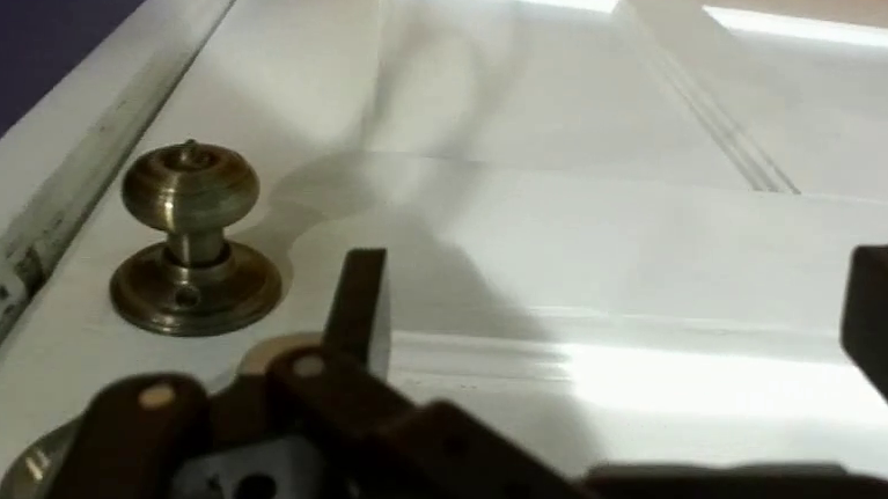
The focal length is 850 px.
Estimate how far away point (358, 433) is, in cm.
9.6
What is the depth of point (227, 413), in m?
0.11
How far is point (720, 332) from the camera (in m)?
0.39
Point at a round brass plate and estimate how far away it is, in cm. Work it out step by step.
Pixel: (176, 299)
Edge pixels: (111, 292), (280, 287)
Apparent span = sqrt((280 - 111)**2 + (292 - 287)**2) = 169 px
Physical span ~ 6.7 cm
Depth = focal length * physical span / apparent span = 850 * 6.7 / 169 = 33.7 cm
